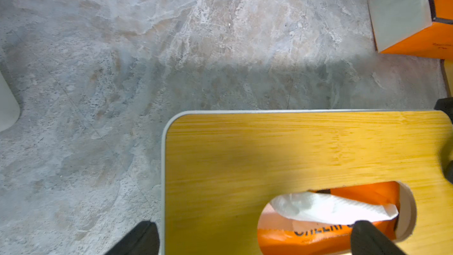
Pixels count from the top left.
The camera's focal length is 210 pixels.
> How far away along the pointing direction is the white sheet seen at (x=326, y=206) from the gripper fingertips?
about 0.039 m
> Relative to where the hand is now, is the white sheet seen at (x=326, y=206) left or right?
right
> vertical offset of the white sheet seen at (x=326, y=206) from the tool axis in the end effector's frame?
0.031 m down
